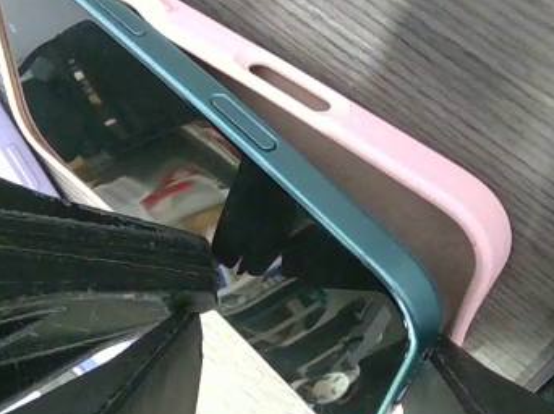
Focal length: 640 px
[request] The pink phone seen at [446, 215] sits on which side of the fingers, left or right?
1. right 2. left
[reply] 1
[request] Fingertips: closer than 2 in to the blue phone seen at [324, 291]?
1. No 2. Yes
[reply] 2
